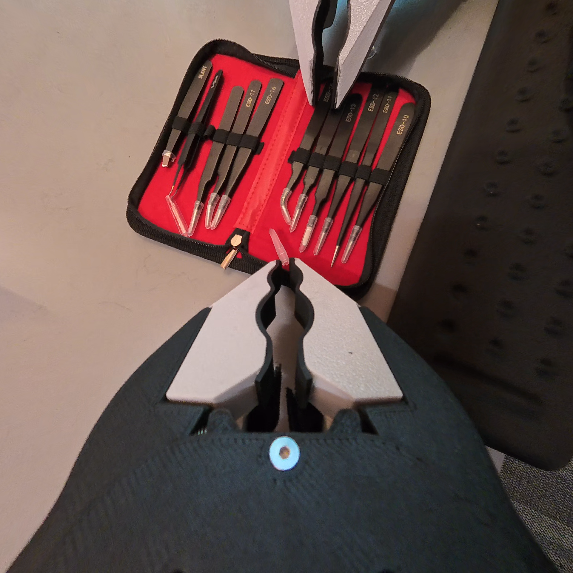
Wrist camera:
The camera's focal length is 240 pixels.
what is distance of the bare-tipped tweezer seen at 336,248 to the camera It's roughly 157 millimeters from the lens.
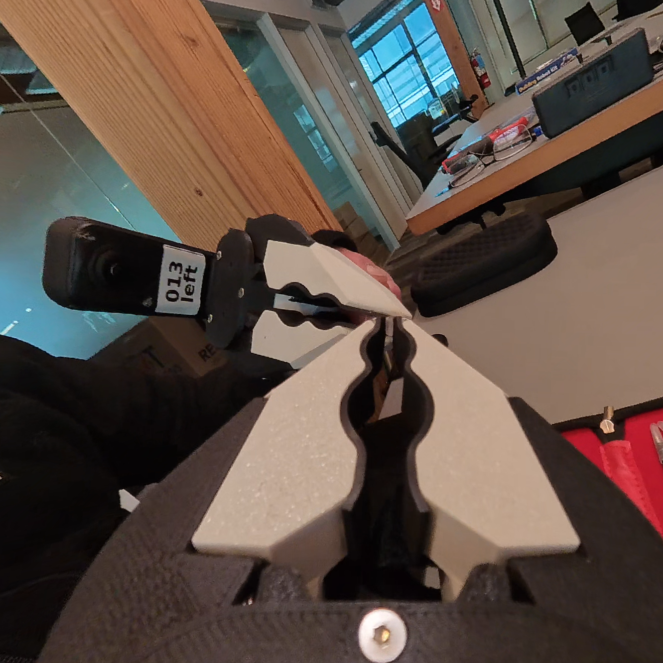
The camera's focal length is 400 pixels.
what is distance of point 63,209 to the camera It's roughly 2877 millimeters from the lens.
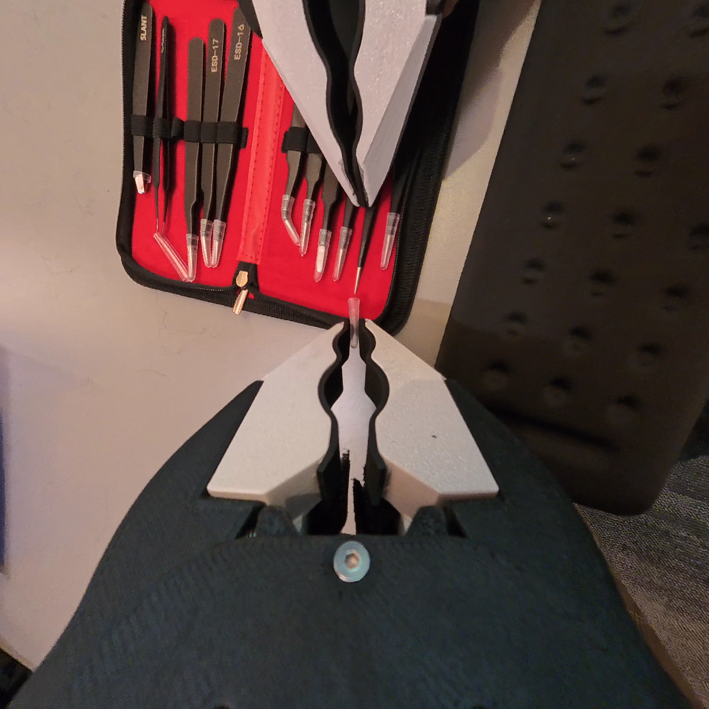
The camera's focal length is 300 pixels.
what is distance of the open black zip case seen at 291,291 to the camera It's roughly 164 millimeters from the lens.
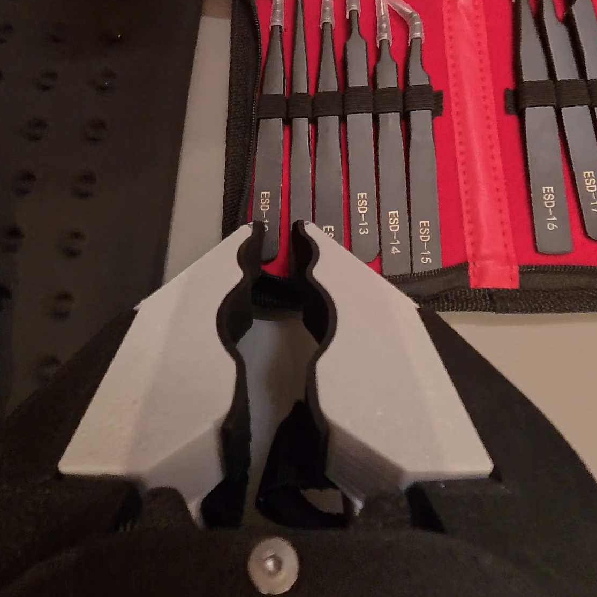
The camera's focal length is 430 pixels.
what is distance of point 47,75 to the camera It's roughly 158 millimeters from the lens.
